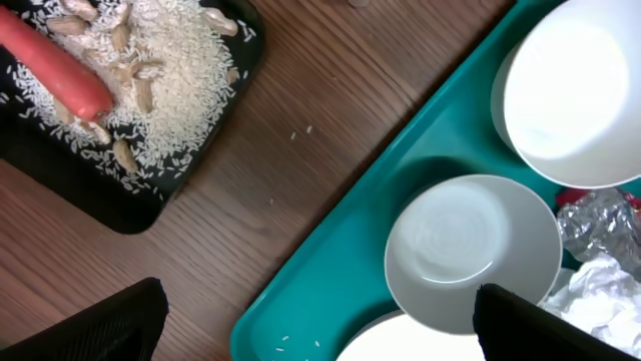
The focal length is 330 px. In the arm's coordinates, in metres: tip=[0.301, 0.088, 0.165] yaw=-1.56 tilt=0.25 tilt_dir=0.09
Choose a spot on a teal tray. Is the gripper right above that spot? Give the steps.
Teal tray: pixel (341, 271)
Going straight down, the gripper lands at: (325, 178)
Offset right in the picture ~ 0.014 m
Offset up in the picture ~ -0.080 m
Picture right, in the arm's axes = (cos(yaw), sin(yaw)) = (cos(-1.56), sin(-1.56)) = (0.011, -1.000)
Picture up, in the arm's axes = (-sin(yaw), cos(yaw)) = (1.000, 0.011)
Move = offset right * picture right + offset up * picture up = 0.014 * (0.011, -1.000) + (-0.080) * (1.000, 0.011) = (-0.080, -0.015) m
Goal = tip + move = (0.301, 0.088) + (-0.080, -0.015) = (0.221, 0.073) m
Length of the move = sqrt((-0.080)**2 + (-0.015)**2) = 0.081 m
Lined up (within 0.02 m)? 0.081 >= 0.02, so no
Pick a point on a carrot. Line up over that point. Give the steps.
Carrot: pixel (55, 65)
Going straight down, the gripper lands at: (325, 178)
Offset right in the picture ~ -0.189 m
Offset up in the picture ~ 0.084 m
Picture right, in the arm's axes = (cos(yaw), sin(yaw)) = (cos(-1.56), sin(-1.56)) = (0.011, -1.000)
Picture up, in the arm's axes = (-sin(yaw), cos(yaw)) = (1.000, 0.011)
Move = offset right * picture right + offset up * picture up = -0.189 * (0.011, -1.000) + 0.084 * (1.000, 0.011) = (0.082, 0.190) m
Goal = tip + move = (0.301, 0.088) + (0.082, 0.190) = (0.383, 0.278) m
Length of the move = sqrt(0.082**2 + 0.190**2) = 0.207 m
Lined up already (within 0.02 m)? 0.207 >= 0.02, so no
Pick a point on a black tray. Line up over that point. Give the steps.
Black tray: pixel (100, 196)
Going straight down, the gripper lands at: (325, 178)
Offset right in the picture ~ -0.181 m
Offset up in the picture ~ -0.014 m
Picture right, in the arm's axes = (cos(yaw), sin(yaw)) = (cos(-1.56), sin(-1.56)) = (0.011, -1.000)
Picture up, in the arm's axes = (-sin(yaw), cos(yaw)) = (1.000, 0.011)
Move = offset right * picture right + offset up * picture up = -0.181 * (0.011, -1.000) + (-0.014) * (1.000, 0.011) = (-0.016, 0.181) m
Goal = tip + move = (0.301, 0.088) + (-0.016, 0.181) = (0.285, 0.269) m
Length of the move = sqrt((-0.016)**2 + 0.181**2) = 0.182 m
Lined up already (within 0.02 m)? 0.182 >= 0.02, so no
